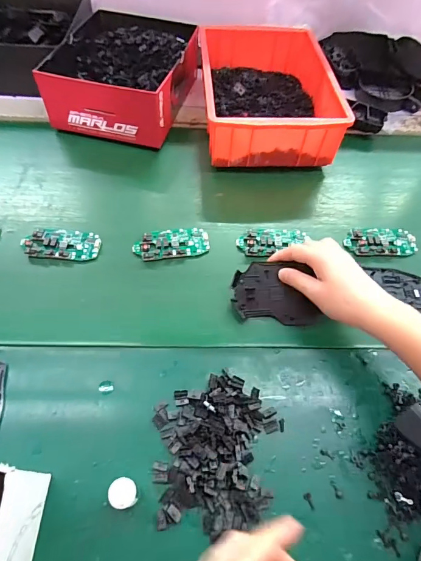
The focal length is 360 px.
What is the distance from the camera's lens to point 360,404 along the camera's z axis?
0.384 meters

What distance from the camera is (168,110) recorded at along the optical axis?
0.570 metres

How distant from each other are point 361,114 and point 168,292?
0.458 metres

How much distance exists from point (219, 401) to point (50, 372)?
0.178 metres

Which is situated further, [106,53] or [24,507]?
[106,53]

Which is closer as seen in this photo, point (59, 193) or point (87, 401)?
point (87, 401)

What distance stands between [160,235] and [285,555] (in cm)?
36.3

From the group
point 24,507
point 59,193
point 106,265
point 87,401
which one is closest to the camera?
point 24,507

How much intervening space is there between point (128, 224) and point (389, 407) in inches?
15.15

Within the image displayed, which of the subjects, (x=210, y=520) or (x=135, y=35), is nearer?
(x=210, y=520)

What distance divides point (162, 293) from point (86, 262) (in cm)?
10.5

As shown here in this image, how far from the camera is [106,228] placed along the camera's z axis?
49.3 cm

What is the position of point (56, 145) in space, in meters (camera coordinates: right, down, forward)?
(-0.248, -0.219, 0.589)

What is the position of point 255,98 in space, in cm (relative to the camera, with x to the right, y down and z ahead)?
(7.9, -32.1, 64.3)

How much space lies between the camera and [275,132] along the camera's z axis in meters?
0.520

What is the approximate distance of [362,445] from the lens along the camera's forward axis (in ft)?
1.195

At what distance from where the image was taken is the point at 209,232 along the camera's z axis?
49.8 cm

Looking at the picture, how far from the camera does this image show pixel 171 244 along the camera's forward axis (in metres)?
0.481

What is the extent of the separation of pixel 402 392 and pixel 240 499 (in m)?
0.205

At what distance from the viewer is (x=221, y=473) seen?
33.3cm

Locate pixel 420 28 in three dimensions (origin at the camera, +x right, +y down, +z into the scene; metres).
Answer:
(0.440, -0.530, 0.766)

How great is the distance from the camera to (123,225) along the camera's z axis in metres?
0.499

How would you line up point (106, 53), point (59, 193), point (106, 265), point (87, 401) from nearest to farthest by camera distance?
point (87, 401), point (106, 265), point (59, 193), point (106, 53)
